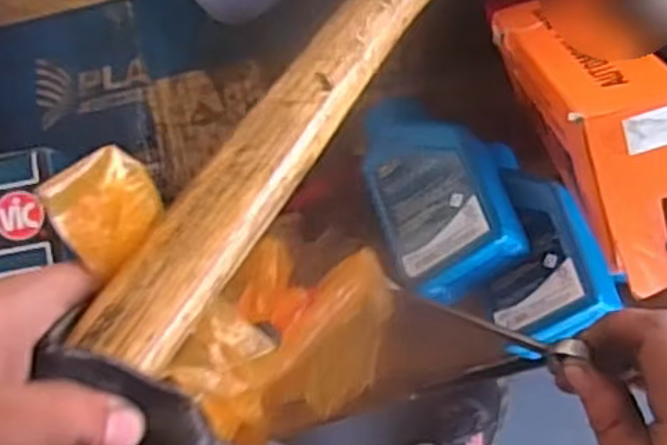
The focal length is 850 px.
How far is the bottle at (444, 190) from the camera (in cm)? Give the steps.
Opposite edges: (444, 121), (446, 305)
True span ~ 11.6 cm
Apparent span = sqrt((446 - 444)**2 + (305 - 121)**2) = 184 px
Depth = focal length * true span / apparent span = 850 * 11.6 / 184 = 53.6 cm
